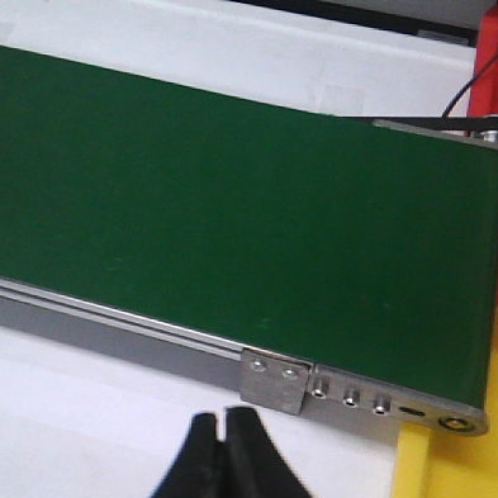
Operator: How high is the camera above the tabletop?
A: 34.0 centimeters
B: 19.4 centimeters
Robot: A: 34.0 centimeters
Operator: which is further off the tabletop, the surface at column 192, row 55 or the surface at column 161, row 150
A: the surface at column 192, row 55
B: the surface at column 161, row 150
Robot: B: the surface at column 161, row 150
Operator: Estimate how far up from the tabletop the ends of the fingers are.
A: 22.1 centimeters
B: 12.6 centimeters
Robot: A: 22.1 centimeters
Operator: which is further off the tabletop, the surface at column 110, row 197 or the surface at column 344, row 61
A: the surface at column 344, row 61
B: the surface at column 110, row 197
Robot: B: the surface at column 110, row 197
